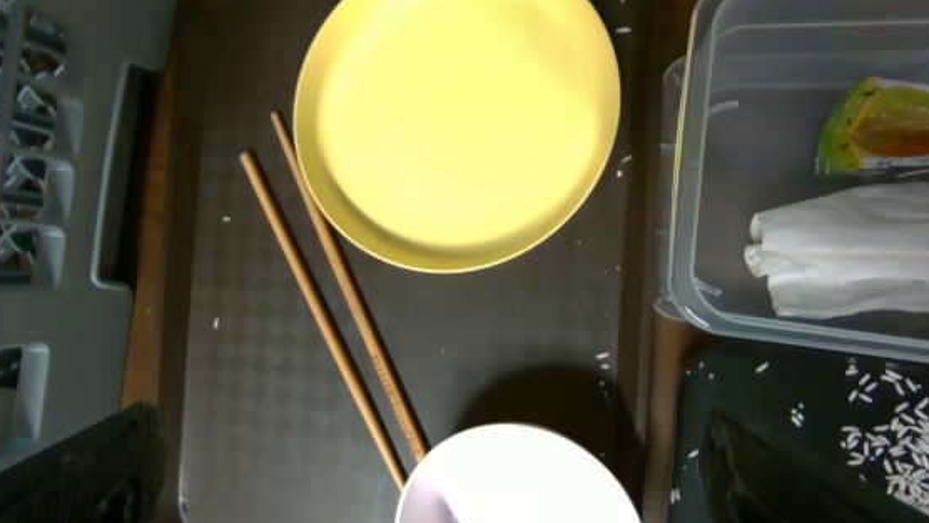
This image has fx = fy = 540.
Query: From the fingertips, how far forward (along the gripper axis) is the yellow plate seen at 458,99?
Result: Roughly 255mm.
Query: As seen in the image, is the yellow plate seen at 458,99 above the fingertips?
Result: Yep.
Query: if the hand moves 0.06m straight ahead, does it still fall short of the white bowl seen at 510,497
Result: yep
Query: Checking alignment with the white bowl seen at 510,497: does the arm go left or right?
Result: Hmm, right.
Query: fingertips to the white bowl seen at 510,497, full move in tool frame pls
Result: Move 46mm to the right, 175mm down and 145mm forward.
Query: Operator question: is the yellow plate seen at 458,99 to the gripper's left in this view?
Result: nope
